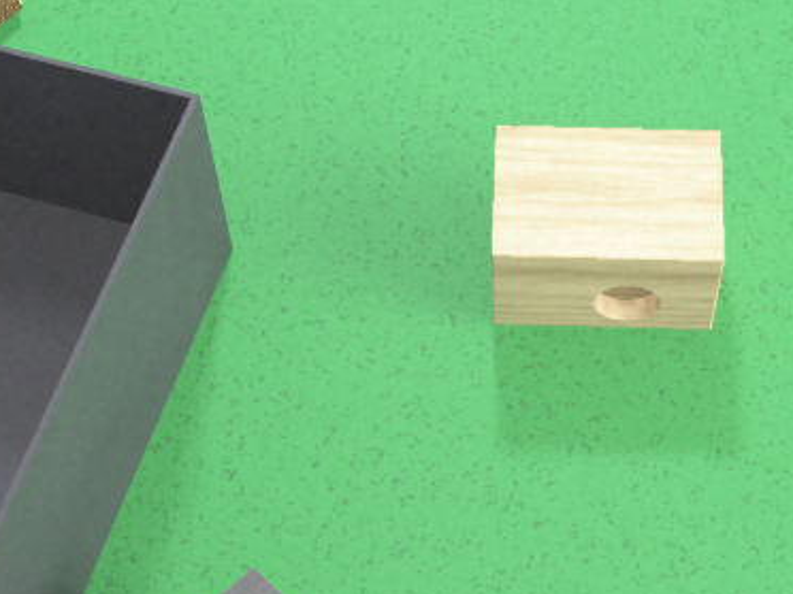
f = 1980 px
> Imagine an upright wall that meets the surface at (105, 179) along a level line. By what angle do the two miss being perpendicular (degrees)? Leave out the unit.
90
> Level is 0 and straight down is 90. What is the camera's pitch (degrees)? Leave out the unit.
59
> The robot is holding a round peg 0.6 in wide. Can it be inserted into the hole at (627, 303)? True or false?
true
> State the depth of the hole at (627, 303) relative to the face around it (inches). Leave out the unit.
0.3
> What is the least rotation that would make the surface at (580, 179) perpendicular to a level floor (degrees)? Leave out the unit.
90
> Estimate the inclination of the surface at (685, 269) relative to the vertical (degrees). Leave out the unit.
2
